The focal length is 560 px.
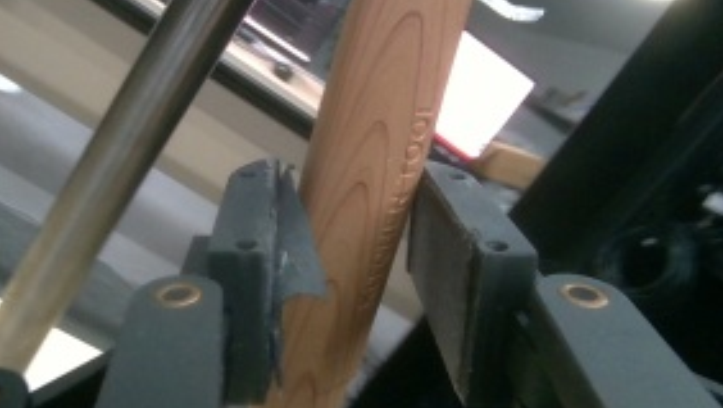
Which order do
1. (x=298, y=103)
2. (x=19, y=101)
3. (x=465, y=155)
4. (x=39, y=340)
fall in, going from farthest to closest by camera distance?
1. (x=19, y=101)
2. (x=465, y=155)
3. (x=298, y=103)
4. (x=39, y=340)

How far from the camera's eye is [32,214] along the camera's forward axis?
1.509 meters

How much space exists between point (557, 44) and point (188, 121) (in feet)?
8.683

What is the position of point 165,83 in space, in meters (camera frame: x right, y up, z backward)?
(-0.051, 0.031, -0.139)

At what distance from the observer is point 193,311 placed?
63 mm

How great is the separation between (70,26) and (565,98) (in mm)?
2934

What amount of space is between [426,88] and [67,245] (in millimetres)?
117

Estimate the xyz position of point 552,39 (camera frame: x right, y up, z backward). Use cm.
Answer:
(111.5, 97.5, -338.6)

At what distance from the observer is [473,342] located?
3.08 inches

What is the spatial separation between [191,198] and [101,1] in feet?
3.605

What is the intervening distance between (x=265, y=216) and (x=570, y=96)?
3.681 metres

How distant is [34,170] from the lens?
65.81 inches

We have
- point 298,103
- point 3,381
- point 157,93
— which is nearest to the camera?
point 3,381

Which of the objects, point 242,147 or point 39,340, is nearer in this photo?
point 39,340

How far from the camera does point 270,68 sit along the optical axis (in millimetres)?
1482

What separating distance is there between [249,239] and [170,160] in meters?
1.469

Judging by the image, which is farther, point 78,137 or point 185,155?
point 78,137

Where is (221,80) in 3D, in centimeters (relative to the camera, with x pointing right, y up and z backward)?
(-34.3, 30.1, -131.9)

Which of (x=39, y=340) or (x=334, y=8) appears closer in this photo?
(x=39, y=340)

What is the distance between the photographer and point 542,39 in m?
3.423

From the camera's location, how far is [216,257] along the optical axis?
0.071 metres

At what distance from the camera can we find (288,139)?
1.440 m

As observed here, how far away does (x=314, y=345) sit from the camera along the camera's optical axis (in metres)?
0.094
